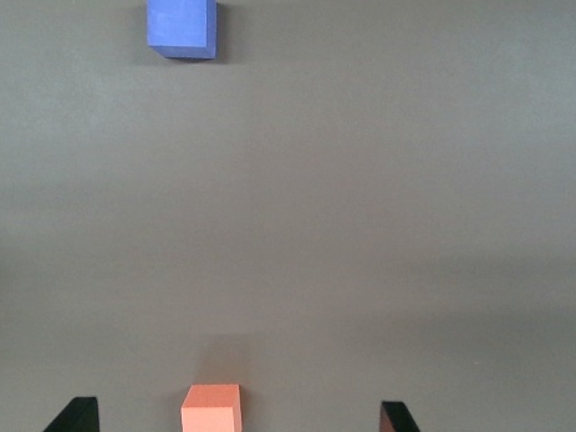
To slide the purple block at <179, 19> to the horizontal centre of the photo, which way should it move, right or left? Right
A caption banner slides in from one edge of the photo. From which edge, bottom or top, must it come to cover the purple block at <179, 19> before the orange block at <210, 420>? Top
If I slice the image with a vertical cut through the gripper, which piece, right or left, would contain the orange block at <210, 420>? Left
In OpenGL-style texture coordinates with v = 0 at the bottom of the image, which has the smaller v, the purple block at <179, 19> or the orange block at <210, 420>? The orange block
